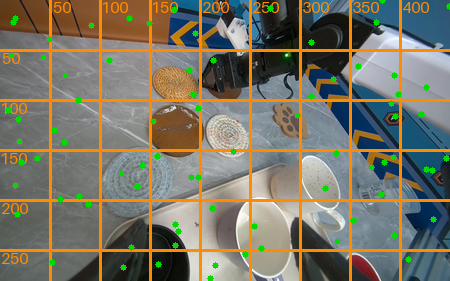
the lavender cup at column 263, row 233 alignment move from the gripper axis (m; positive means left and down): -0.076, 0.166
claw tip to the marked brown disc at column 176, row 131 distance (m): 0.248
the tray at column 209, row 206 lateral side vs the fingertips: left
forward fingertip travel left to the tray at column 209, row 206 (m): 0.140
